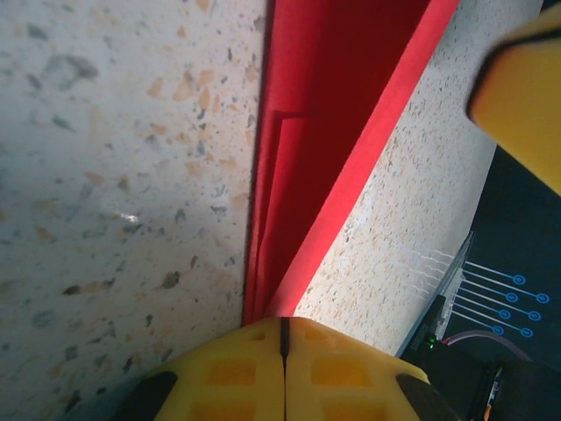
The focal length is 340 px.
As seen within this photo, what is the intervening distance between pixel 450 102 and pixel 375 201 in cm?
9.4

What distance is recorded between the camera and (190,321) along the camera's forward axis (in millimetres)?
69

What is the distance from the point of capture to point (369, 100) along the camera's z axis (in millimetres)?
75

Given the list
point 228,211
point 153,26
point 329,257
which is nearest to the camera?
point 153,26

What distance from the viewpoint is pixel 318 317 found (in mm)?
125

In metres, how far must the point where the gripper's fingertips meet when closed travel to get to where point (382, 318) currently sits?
0.141

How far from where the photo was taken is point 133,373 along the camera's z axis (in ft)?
0.200

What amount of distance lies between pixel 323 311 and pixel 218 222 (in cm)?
7.5

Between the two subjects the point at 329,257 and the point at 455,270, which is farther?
the point at 455,270

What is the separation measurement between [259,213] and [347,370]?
0.038 m

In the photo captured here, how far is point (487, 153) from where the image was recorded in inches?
16.30

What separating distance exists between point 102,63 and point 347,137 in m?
0.050

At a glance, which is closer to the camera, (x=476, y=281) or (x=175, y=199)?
(x=175, y=199)

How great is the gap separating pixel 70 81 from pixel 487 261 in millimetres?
692

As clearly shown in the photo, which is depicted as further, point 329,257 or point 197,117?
point 329,257

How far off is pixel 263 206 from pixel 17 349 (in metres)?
0.047

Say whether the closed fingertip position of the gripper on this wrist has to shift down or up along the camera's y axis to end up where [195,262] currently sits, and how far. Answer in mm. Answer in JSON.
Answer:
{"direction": "up", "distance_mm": 24}

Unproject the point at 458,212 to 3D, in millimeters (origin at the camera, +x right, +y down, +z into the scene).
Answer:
(186, 3, 355)

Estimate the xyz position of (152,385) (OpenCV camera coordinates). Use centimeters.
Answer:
(-2.2, 3.1, 5.9)

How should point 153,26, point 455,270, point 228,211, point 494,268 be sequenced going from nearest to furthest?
point 153,26
point 228,211
point 455,270
point 494,268

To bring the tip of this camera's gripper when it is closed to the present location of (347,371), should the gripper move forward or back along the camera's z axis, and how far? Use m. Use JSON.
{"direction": "back", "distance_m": 0.023}

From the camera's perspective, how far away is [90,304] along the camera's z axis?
0.050 metres

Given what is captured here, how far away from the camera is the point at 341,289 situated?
0.136 m

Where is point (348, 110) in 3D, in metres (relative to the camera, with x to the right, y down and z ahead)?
(0.015, -0.022, 0.074)

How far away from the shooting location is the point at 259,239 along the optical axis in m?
0.078

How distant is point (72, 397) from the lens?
0.052 m

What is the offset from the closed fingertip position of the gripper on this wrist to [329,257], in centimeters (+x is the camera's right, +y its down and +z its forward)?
(1.5, -1.8, 2.3)
